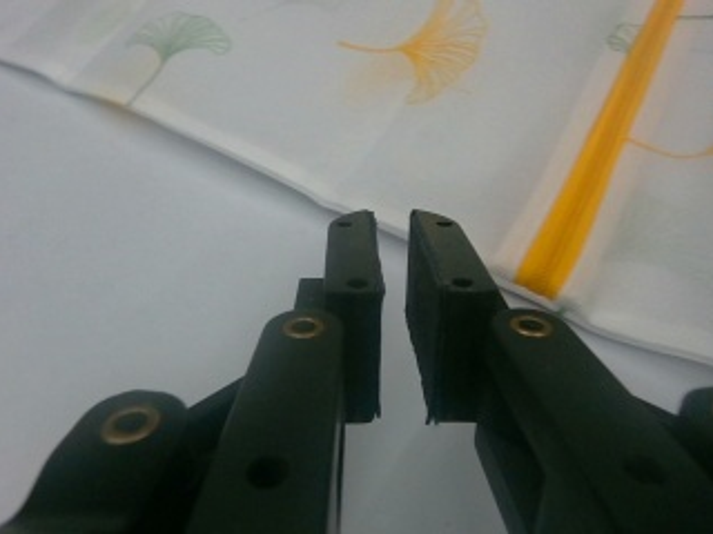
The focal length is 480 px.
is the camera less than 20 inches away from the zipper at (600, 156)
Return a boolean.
True

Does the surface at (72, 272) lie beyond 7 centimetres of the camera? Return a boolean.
True

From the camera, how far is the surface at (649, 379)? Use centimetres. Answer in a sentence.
The camera is separated from the surface at (649, 379) by 12.6 centimetres.

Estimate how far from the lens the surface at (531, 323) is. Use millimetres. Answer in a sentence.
Relative to the camera, the surface at (531, 323) sits at a depth of 77 millimetres.

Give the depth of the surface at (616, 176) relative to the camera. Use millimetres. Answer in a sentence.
The camera sees the surface at (616, 176) at a depth of 162 millimetres.

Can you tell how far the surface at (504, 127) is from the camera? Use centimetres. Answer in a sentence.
Looking through the camera, the surface at (504, 127) is about 17.9 centimetres away.

